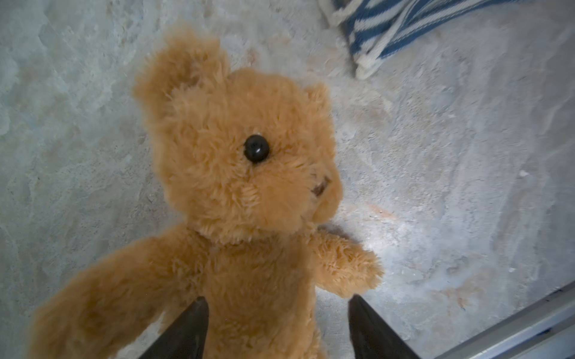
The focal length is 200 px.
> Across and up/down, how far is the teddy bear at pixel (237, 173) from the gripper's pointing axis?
Left 1.9 cm, up 5.0 cm.
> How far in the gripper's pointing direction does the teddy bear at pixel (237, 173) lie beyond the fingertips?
About 3.3 cm.
